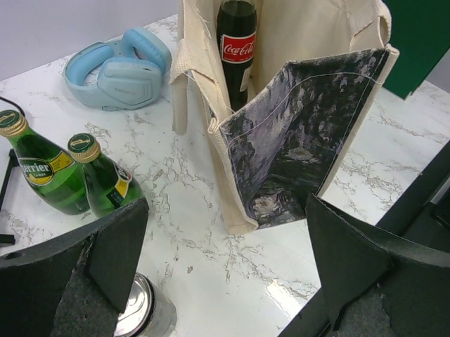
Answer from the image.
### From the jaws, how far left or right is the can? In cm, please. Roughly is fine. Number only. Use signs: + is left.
7

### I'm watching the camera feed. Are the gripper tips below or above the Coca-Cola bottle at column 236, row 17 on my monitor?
below

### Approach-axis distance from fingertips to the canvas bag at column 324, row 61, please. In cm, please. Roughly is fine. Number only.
11

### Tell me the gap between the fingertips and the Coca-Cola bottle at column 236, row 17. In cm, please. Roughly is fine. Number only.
34

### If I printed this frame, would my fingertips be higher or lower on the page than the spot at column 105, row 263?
higher

